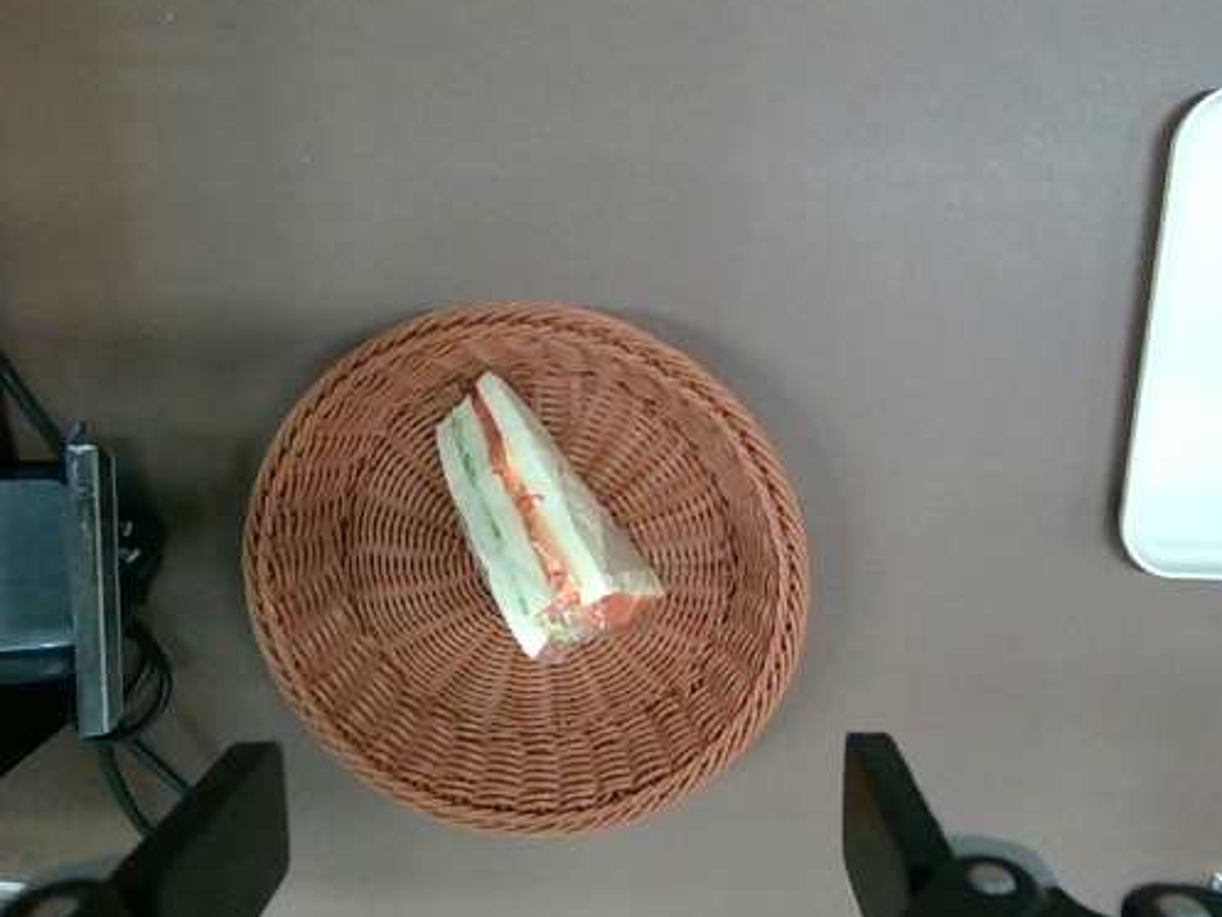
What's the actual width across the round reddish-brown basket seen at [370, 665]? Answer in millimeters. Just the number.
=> 290
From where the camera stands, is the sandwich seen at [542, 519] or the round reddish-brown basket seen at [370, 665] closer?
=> sandwich
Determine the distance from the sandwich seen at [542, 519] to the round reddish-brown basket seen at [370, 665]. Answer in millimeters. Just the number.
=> 180
